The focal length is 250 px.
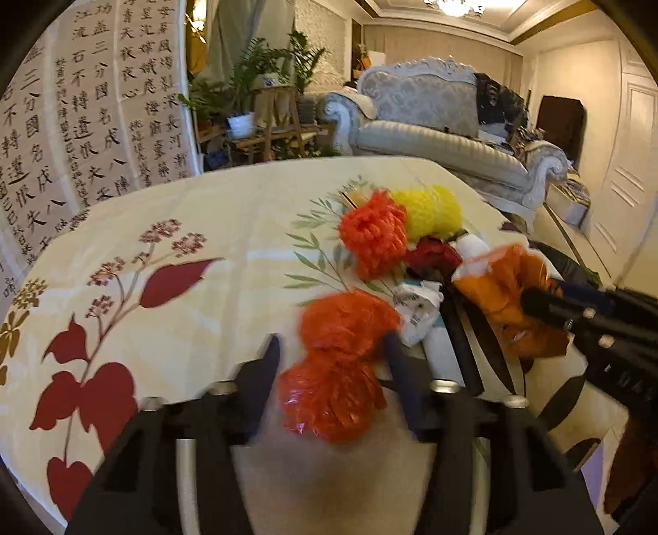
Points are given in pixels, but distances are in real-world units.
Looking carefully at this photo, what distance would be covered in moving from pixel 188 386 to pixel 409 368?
0.13m

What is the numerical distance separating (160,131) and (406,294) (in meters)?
1.16

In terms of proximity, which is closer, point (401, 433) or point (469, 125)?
point (401, 433)

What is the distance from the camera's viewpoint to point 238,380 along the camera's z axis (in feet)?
0.26

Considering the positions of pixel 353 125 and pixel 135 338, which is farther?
pixel 353 125

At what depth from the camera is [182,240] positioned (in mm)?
237

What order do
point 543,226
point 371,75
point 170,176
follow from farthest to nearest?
point 371,75 → point 543,226 → point 170,176

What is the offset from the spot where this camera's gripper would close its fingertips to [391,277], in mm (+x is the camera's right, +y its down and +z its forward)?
(48, -34, 68)

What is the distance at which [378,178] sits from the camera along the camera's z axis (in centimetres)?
35.6

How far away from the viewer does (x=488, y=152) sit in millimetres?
1303

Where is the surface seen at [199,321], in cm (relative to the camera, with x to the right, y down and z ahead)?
(-9.6, 3.2, 16.2)

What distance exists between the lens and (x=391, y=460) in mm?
102

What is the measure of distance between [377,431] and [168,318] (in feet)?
0.54

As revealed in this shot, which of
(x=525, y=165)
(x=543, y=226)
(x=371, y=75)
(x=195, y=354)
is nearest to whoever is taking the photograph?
(x=195, y=354)

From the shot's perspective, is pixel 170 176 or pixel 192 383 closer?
pixel 192 383

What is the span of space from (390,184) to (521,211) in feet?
5.67

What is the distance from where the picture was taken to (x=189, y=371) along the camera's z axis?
5.23 inches

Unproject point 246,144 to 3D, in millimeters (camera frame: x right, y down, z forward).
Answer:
(-462, -715, 1173)

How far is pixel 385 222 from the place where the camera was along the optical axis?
0.17 metres

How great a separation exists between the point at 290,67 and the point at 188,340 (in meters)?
1.57

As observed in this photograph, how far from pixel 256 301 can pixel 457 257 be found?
0.501 feet

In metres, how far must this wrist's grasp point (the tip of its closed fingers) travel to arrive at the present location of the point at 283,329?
0.04

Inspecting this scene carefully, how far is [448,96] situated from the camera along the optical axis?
1.61 metres

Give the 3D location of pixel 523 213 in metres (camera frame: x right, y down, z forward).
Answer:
(1.405, -0.464, 1.428)

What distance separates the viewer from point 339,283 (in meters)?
0.19

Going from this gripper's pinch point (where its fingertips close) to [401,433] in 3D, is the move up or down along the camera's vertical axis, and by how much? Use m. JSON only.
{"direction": "down", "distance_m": 0.049}

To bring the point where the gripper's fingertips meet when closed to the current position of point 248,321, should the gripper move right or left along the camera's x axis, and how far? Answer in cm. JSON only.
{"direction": "left", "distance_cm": 5.8}
